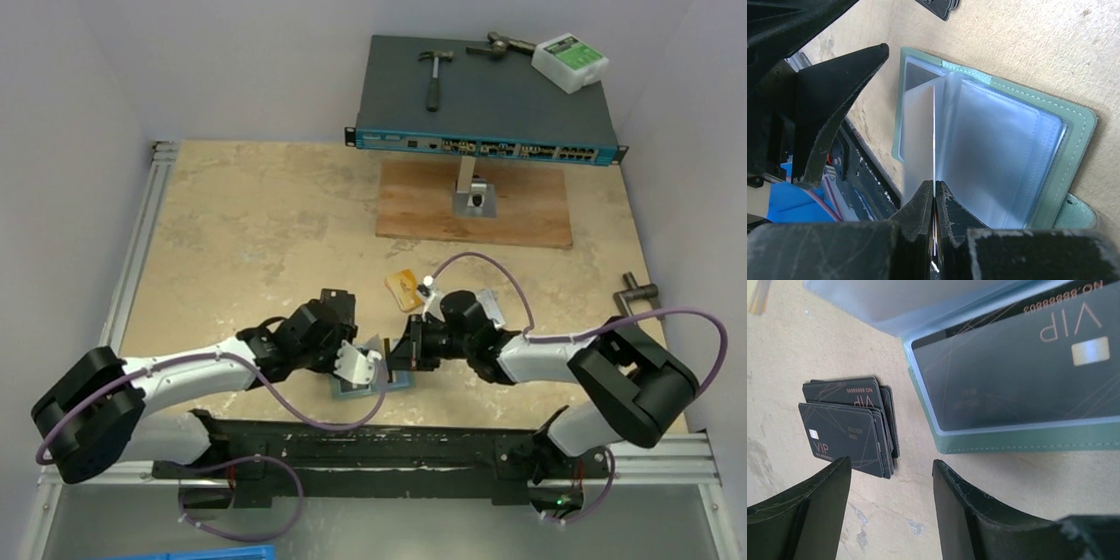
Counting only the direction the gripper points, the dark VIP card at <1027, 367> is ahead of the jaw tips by 8 mm.
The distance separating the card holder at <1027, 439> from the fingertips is 75 mm.
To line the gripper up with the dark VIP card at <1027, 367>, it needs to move 61 mm to the right.
